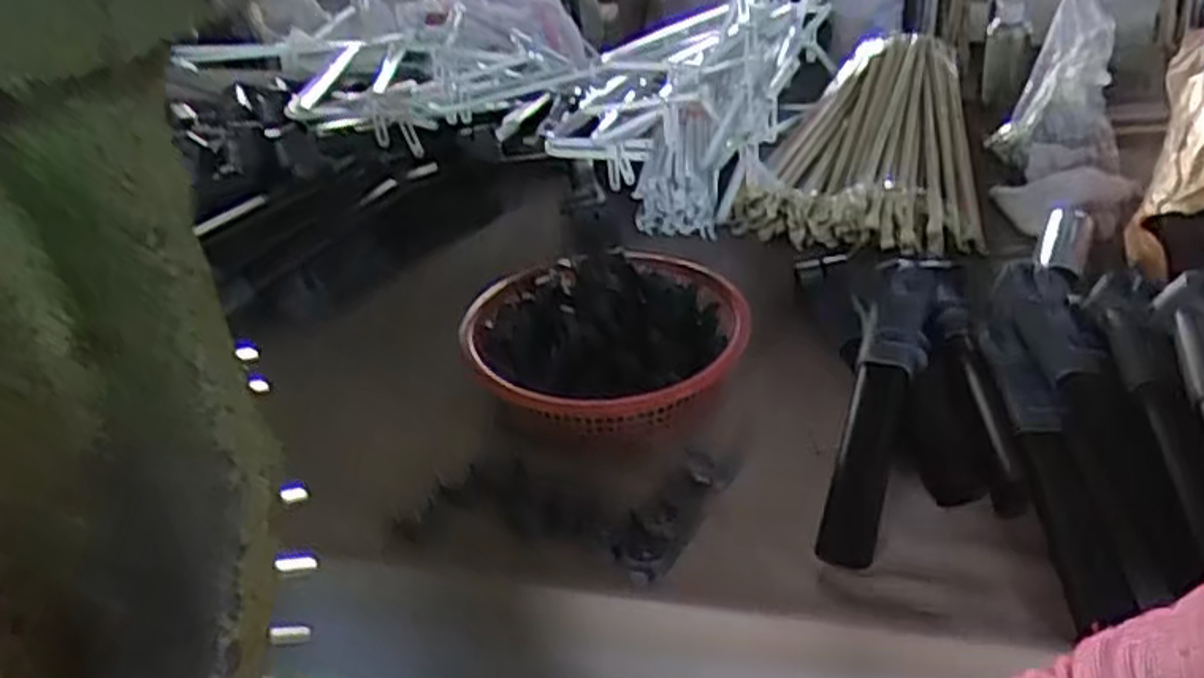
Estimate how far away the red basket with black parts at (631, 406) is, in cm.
102.6
